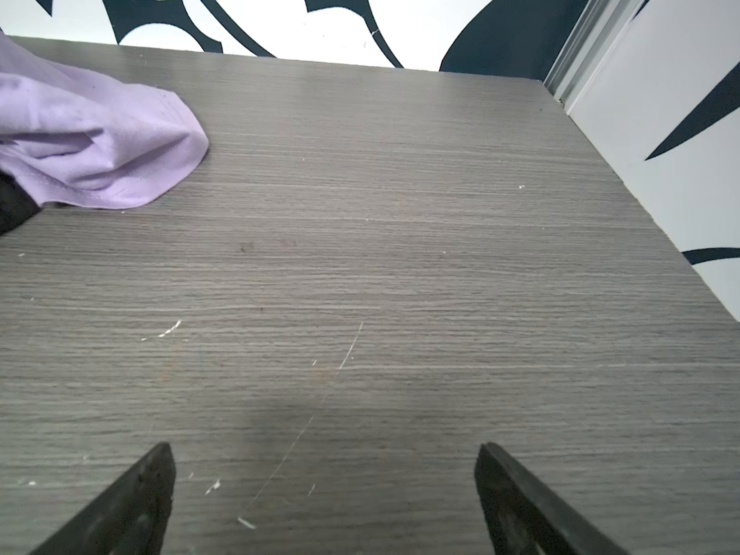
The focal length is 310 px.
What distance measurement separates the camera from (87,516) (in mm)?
57

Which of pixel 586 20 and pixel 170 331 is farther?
pixel 586 20

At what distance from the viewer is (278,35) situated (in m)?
0.35

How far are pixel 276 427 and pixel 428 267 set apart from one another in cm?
12.5

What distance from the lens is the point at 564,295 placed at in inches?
8.40

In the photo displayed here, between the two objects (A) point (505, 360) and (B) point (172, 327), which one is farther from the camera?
(A) point (505, 360)

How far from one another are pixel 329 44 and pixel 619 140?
13.12 inches

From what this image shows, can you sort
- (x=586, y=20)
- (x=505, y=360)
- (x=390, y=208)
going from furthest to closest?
(x=586, y=20) → (x=390, y=208) → (x=505, y=360)

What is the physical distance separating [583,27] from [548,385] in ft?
1.31

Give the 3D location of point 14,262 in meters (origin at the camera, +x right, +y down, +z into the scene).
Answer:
(-0.198, -0.008, 0.148)

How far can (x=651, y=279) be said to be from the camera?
0.781 ft

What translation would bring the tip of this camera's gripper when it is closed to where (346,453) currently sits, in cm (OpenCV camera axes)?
(0.3, 2.0, 4.0)

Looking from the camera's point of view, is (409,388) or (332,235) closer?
(409,388)

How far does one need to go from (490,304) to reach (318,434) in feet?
0.40

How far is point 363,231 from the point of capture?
0.693 feet

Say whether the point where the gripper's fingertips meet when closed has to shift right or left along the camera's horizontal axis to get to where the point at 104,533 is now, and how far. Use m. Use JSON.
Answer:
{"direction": "left", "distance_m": 0.039}

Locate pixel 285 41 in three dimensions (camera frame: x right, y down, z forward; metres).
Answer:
(-0.100, -0.258, 0.355)

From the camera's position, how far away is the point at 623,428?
0.17 meters

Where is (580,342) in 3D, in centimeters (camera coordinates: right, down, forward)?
(11.7, 3.5, 19.4)

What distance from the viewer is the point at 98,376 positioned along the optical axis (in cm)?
12.7

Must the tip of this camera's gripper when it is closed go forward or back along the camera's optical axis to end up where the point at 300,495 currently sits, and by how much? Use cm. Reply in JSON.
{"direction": "forward", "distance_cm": 2.8}

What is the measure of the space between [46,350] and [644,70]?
53.2cm

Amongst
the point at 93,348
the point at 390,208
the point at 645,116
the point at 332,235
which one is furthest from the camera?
the point at 645,116

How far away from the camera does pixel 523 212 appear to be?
0.841 ft

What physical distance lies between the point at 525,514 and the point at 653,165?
0.38 meters

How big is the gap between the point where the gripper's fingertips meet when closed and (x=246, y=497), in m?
0.05

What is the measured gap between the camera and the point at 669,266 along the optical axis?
0.25m
